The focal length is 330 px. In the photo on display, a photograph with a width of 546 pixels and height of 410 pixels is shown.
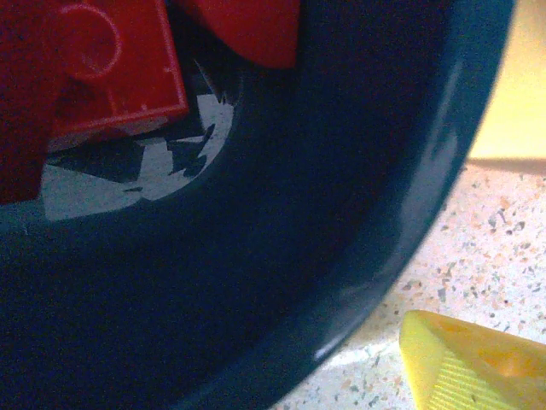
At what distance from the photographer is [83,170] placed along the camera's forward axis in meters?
0.09

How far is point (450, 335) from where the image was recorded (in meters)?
0.07

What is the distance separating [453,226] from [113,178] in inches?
3.91

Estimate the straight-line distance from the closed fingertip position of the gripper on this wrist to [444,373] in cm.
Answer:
4.2

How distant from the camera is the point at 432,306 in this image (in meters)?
0.10

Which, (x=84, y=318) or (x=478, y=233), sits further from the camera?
(x=478, y=233)

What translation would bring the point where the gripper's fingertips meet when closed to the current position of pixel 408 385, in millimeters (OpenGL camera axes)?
(42, -23, -12)

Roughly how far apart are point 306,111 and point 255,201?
0.074 ft

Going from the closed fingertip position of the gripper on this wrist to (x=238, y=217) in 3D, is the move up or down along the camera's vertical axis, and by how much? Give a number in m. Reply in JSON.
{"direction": "up", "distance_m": 0.031}

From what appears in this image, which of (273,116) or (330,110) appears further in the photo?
(273,116)

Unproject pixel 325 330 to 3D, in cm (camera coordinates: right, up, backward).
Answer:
(0.6, -1.5, -3.9)

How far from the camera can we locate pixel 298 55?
77mm

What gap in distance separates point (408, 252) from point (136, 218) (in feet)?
0.24

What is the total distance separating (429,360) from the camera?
0.253ft

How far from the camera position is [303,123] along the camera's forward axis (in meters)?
0.07

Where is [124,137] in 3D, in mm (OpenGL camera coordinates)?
(-38, 17, -85)

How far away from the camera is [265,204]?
0.07 m

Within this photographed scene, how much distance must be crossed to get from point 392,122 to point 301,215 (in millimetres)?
21

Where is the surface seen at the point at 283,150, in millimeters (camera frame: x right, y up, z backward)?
(2, 12, -76)

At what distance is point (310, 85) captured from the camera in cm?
7.1

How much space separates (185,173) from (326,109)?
0.147ft

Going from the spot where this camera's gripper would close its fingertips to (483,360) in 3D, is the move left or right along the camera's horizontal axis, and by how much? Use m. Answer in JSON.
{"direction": "right", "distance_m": 0.039}

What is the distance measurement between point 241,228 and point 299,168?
18mm

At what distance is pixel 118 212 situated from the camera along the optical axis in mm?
89
